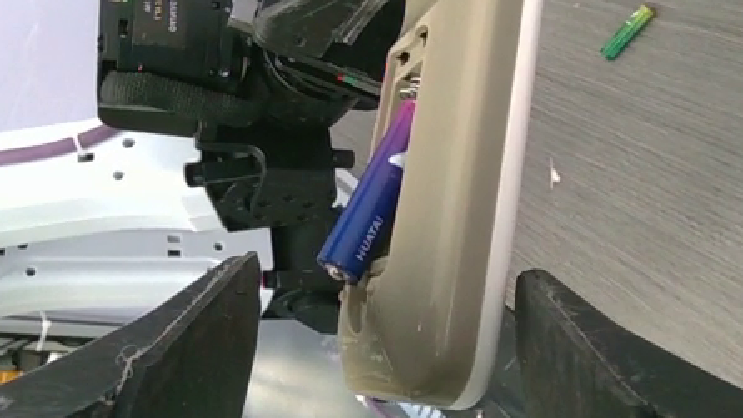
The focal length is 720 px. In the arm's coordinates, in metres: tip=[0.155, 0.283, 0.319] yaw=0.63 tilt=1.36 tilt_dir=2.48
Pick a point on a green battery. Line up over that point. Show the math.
Green battery: at (642, 14)
Going straight down, the gripper lands at: (384, 280)
Offset right in the picture ≈ -0.103 m (as if seen from straight overhead; perspective puts the point's pixel right of the landing spot)
Offset up in the picture ≈ 0.239 m
Picture right, in the arm's axes = (cos(yaw), sin(yaw)) = (cos(0.63), sin(0.63)) = (0.808, 0.589)
Picture up, in the arm's axes = (-sin(yaw), cos(yaw)) = (-0.589, 0.808)
Move = offset right × picture right + offset up × picture up = -0.103 × (0.808, 0.589) + 0.239 × (-0.589, 0.808) = (-0.224, 0.132) m
New position = tip + move = (0.155, 0.283) + (-0.224, 0.132) = (-0.069, 0.415) m
Distance to move = √((-0.224)² + 0.132²) = 0.260 m
Already lined up (within 0.02 m)? 0.260 ≥ 0.02, so no
